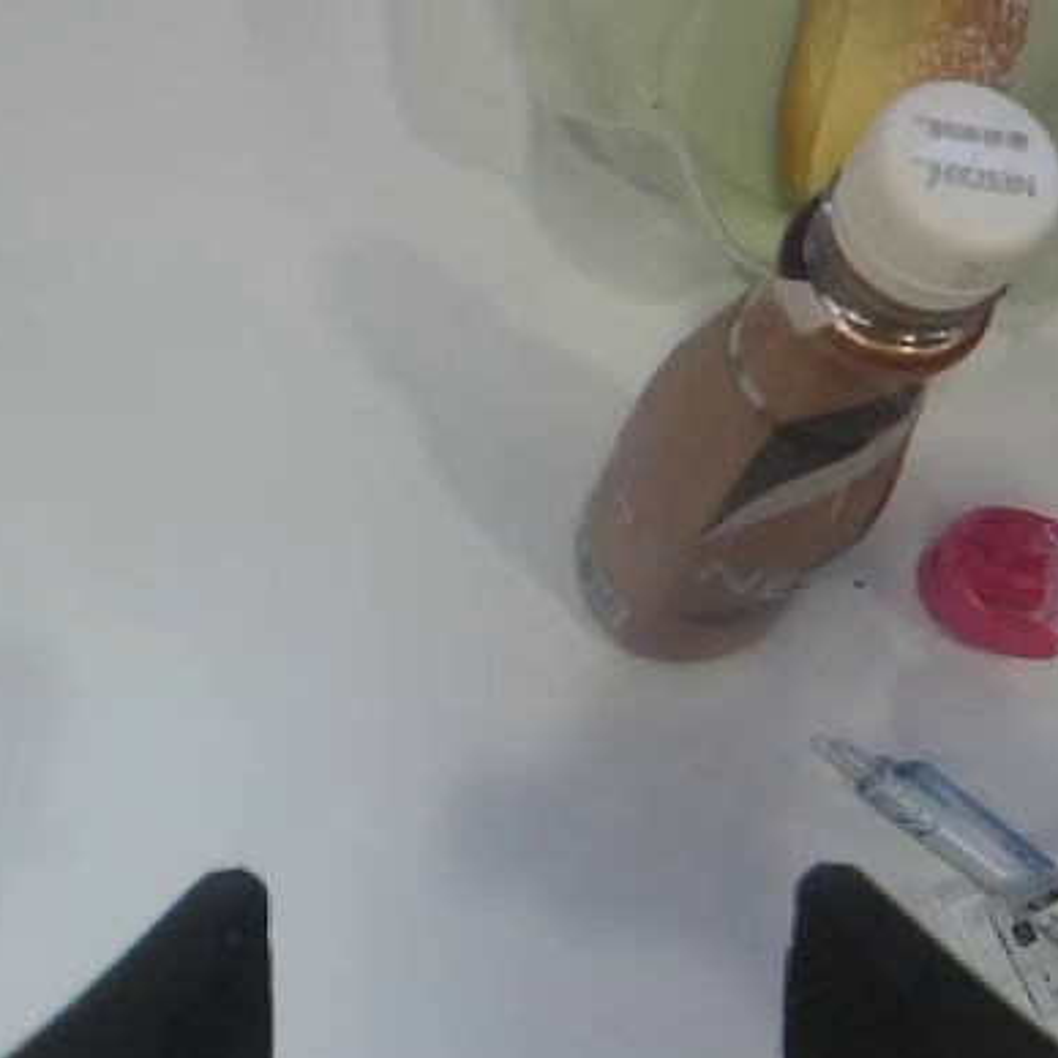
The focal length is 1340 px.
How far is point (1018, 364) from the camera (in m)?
0.400
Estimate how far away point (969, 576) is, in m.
0.350
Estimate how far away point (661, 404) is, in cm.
27.6
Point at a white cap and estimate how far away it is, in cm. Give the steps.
Position in the image: (950, 189)
Edges: (867, 136), (1026, 255)
Apparent span = √((1026 - 867)² + (255 - 136)²) = 199 px
True span ≈ 3.0 cm
Distance from the camera = focal length · true span / apparent span = 1340 · 3.0 / 199 = 20.2 cm
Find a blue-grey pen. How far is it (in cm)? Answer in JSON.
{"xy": [906, 792], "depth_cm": 33.5}
